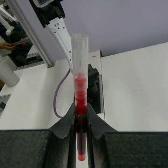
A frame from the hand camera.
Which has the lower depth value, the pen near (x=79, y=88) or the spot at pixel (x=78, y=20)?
The pen near (x=79, y=88).
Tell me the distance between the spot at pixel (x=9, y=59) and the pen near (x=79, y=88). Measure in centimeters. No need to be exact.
Approx. 265 cm.
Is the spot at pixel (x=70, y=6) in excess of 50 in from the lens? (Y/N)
N.
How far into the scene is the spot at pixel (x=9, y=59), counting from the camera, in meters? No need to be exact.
Approx. 2.38 m.
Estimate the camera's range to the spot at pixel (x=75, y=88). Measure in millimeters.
Approx. 109 mm.
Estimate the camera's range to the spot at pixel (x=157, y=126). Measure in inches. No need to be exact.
Approx. 16 in.
